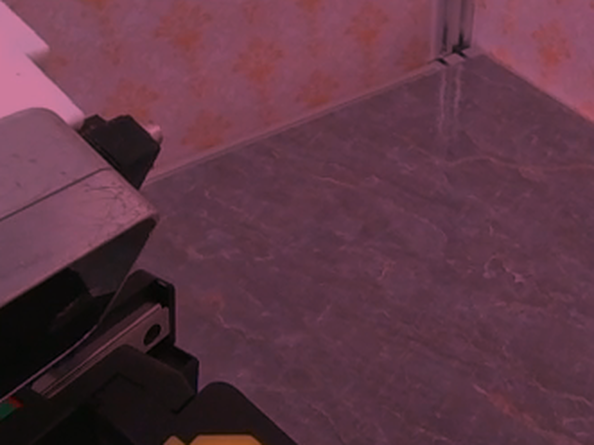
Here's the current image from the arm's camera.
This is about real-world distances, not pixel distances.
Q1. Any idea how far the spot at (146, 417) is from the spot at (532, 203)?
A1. 54.2 cm

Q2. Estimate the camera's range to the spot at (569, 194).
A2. 63.0 cm

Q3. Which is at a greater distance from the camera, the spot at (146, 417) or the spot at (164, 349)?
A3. the spot at (164, 349)

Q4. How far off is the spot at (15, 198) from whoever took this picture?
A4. 9.6 cm

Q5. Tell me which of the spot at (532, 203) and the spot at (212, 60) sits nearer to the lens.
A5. the spot at (532, 203)

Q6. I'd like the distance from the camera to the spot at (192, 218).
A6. 65.1 cm

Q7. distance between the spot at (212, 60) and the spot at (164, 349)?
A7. 60.9 cm

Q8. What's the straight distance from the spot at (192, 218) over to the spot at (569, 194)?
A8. 34.5 cm

